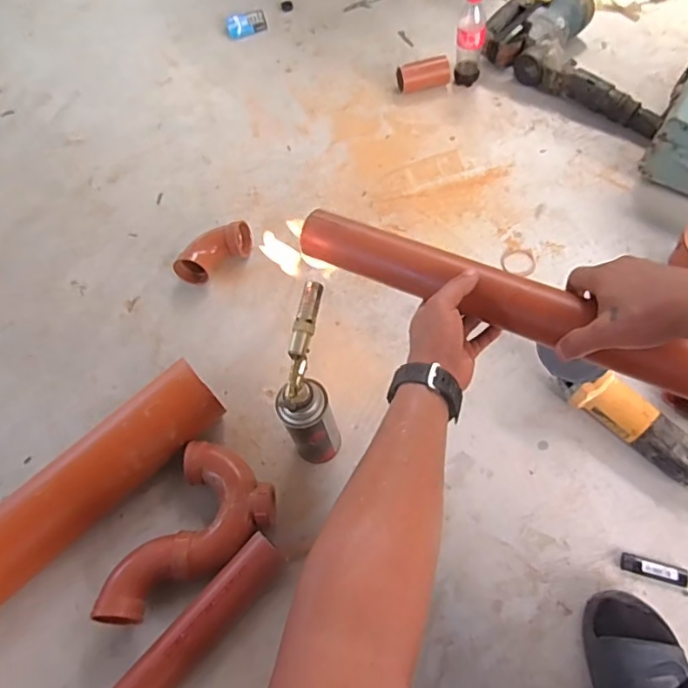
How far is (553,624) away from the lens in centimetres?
63.8

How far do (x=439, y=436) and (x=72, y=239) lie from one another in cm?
86.7

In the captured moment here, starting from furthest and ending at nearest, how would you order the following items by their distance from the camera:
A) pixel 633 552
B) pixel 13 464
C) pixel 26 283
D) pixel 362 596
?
pixel 26 283, pixel 13 464, pixel 633 552, pixel 362 596

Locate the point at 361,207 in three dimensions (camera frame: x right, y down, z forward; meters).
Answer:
(0.034, -0.254, 0.999)

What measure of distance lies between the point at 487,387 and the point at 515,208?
36.1cm

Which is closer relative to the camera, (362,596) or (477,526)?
(362,596)

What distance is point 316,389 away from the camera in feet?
2.16

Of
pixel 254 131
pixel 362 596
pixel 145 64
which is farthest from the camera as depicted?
pixel 145 64

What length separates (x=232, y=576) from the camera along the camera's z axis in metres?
0.66

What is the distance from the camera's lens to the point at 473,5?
99.3 cm

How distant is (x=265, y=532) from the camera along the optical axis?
0.71 m

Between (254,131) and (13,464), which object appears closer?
(13,464)

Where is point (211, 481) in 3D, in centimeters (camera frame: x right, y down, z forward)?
(-18.0, 18.7, 72.5)

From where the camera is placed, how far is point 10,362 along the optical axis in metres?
0.90

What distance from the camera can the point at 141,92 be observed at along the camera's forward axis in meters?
1.19

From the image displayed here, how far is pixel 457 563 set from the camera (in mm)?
688

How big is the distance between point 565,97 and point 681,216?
1.104ft

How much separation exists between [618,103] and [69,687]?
1.28 m

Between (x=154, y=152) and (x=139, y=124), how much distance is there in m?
0.10

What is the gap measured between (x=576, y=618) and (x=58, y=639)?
2.154 feet

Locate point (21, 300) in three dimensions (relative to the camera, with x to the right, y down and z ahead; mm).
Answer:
(-572, -76, 960)

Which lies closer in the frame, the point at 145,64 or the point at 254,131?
the point at 254,131

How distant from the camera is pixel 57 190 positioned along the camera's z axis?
42.57 inches
